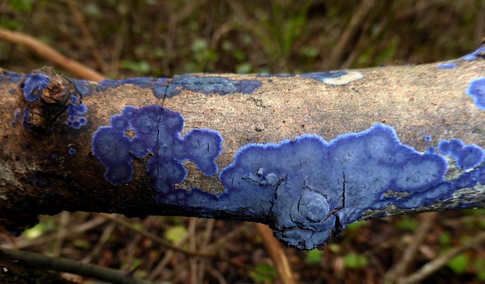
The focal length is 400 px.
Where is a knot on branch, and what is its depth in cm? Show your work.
Pixel: (44, 99)
Edge pixels: (27, 130), (59, 73)
Size in pixels = sqrt((59 - 27)^2 + (130 - 73)^2) = 65 px
Actual size ≈ 2.1 cm
Distance from the camera = focal length * actual size / size in pixels = 400 * 2.1 / 65 = 12.9 cm
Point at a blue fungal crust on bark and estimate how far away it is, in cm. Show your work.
Pixel: (334, 180)
Edge pixels: (227, 189), (444, 172)
Size in pixels = sqrt((444 - 227)^2 + (189 - 172)^2) = 218 px
Actual size ≈ 7.2 cm
Distance from the camera = focal length * actual size / size in pixels = 400 * 7.2 / 218 = 13.2 cm
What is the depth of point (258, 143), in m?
0.133
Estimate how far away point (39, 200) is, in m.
0.139
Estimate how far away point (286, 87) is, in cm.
14.0
